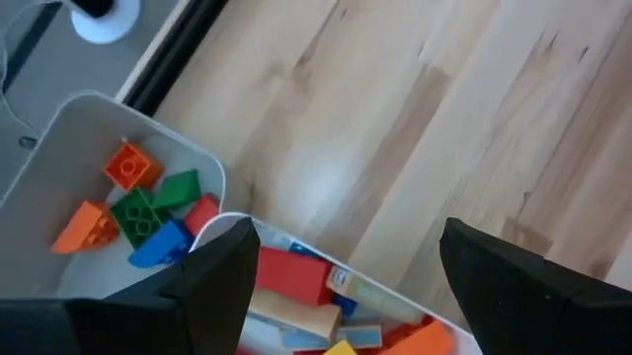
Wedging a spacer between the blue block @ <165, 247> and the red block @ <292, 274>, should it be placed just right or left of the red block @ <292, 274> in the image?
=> left
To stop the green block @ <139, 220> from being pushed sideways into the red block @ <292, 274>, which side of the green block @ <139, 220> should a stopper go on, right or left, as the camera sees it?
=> right
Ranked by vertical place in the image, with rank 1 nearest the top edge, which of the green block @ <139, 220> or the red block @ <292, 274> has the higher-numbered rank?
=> the red block
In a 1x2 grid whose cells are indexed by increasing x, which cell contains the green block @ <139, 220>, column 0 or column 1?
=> column 0
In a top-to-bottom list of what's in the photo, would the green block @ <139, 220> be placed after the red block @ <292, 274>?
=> no
